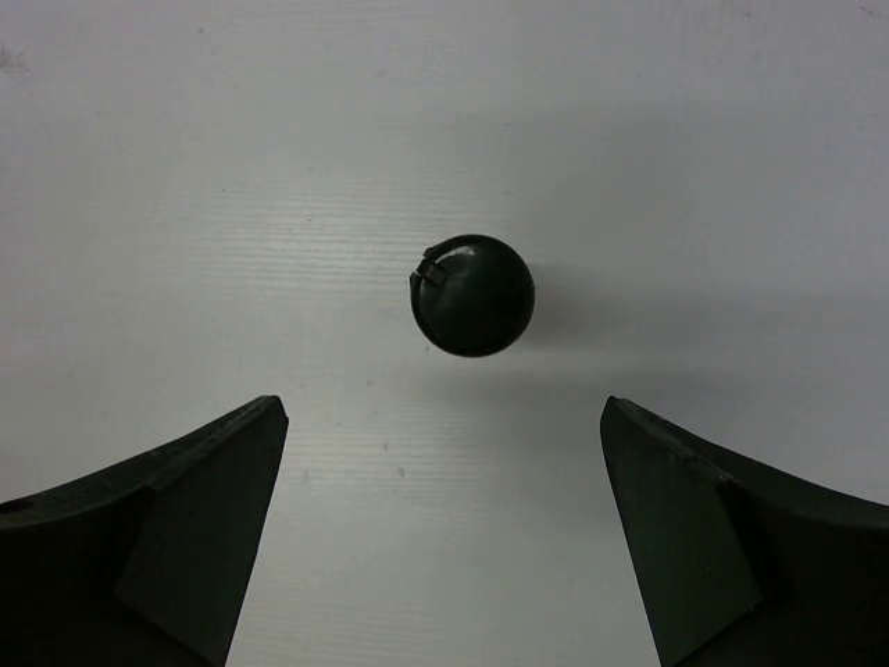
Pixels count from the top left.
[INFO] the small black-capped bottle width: 0.040 m
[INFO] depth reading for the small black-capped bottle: 0.176 m
